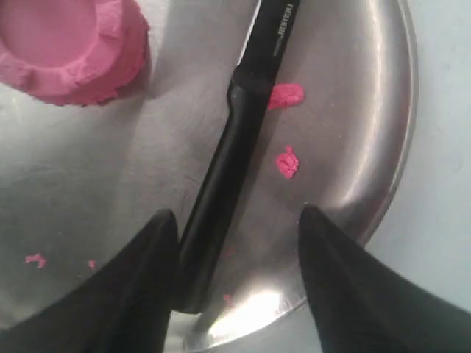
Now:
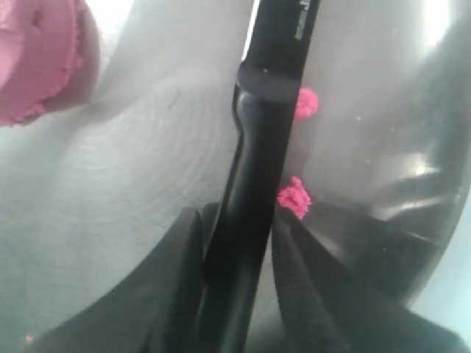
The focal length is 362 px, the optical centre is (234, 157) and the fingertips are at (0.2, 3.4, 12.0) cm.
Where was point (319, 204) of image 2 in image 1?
[305, 165]
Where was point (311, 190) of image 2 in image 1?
[299, 155]
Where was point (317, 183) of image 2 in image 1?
[303, 150]
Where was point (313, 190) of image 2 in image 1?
[301, 155]
